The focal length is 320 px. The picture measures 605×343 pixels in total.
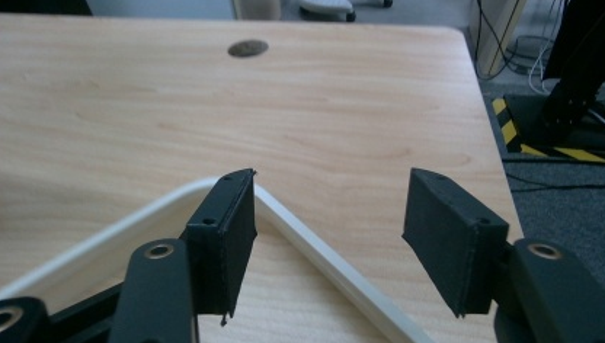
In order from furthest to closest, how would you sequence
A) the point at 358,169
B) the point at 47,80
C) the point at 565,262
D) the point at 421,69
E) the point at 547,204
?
1. the point at 547,204
2. the point at 47,80
3. the point at 421,69
4. the point at 358,169
5. the point at 565,262

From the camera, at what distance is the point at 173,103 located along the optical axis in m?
0.303

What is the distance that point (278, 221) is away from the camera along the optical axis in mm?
186

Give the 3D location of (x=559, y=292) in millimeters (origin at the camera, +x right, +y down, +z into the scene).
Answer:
(44, 21, 53)

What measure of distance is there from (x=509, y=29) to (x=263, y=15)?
46.45 inches

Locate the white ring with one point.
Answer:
(317, 262)

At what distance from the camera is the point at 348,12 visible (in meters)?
1.810

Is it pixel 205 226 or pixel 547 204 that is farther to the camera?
pixel 547 204

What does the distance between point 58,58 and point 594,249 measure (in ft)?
3.945

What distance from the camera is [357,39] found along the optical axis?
37.7 centimetres

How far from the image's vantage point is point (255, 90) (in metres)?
0.309

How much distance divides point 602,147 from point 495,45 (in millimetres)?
560

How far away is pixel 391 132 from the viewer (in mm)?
253

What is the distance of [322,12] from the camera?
1.846 m

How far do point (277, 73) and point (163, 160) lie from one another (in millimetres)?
151

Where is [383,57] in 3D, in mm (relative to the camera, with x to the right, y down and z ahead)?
(88, -124, 342)

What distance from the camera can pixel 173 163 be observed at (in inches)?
9.58

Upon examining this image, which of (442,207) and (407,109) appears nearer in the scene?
(442,207)
